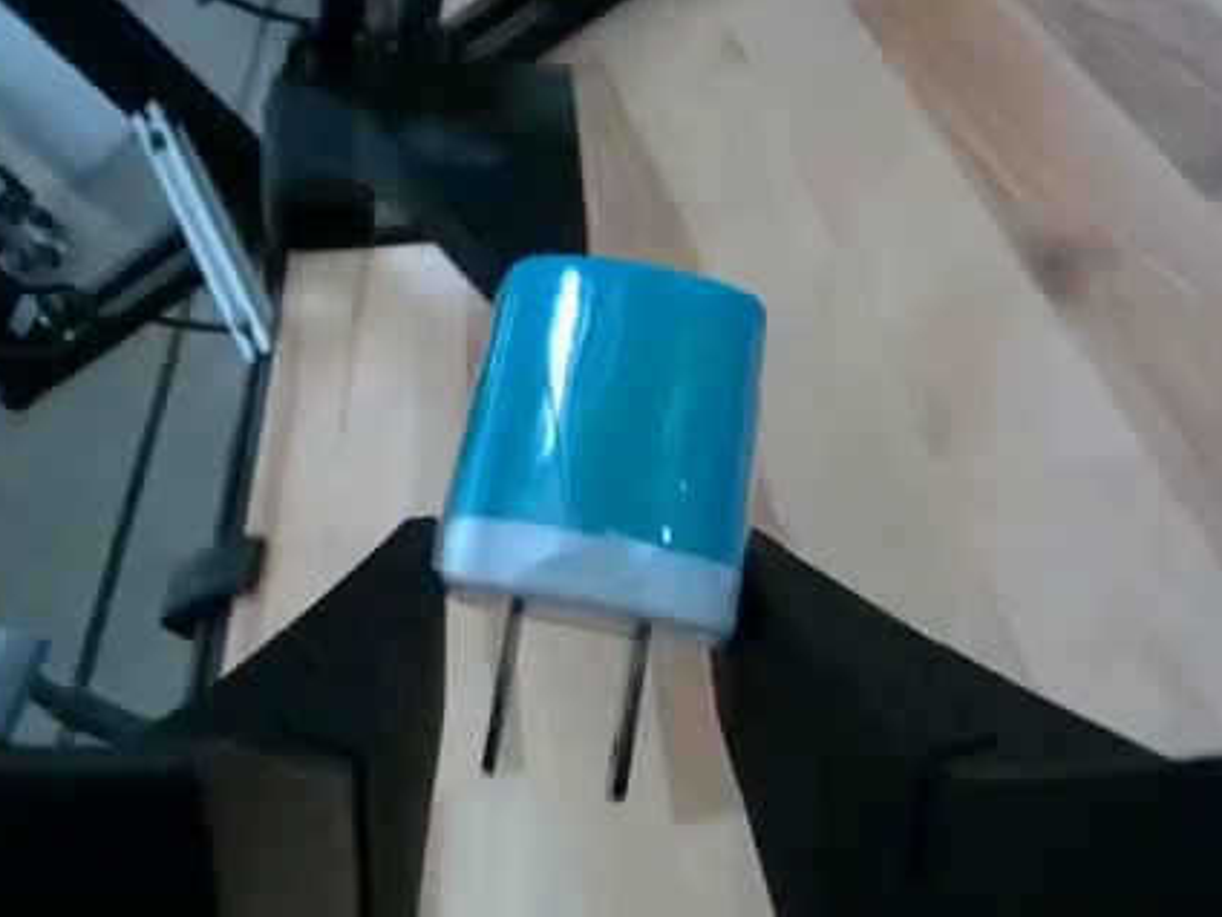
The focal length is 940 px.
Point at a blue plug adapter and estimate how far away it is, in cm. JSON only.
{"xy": [612, 451], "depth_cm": 8.4}
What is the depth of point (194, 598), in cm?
40.4
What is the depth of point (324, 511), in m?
0.397
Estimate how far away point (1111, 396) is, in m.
0.228
